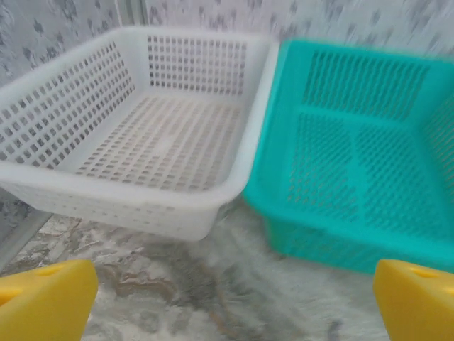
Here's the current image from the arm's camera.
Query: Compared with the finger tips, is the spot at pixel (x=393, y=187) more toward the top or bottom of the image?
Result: top
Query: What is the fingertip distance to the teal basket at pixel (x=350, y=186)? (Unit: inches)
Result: 11.4
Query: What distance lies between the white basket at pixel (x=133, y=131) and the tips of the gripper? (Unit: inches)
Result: 13.9
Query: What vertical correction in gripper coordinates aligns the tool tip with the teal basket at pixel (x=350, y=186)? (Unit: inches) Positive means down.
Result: 3.7
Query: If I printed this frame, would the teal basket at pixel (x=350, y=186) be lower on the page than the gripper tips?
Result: no
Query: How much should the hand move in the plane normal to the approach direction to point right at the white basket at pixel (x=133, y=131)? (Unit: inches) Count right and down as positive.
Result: -5.8, 2.0
